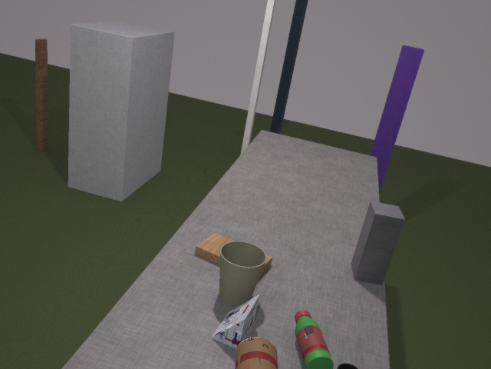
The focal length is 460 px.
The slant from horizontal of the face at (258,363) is 4 deg.
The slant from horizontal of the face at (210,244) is 0 deg.
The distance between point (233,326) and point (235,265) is 11.3 cm.
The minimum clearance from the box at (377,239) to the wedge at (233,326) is 29.9 cm.
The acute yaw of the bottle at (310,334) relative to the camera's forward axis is 11 deg.
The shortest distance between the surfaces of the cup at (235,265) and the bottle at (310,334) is 9.4 cm.
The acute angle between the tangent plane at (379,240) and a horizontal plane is 90 deg.
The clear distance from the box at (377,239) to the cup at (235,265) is 24.7 cm.
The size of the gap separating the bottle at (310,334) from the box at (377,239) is 22.2 cm.
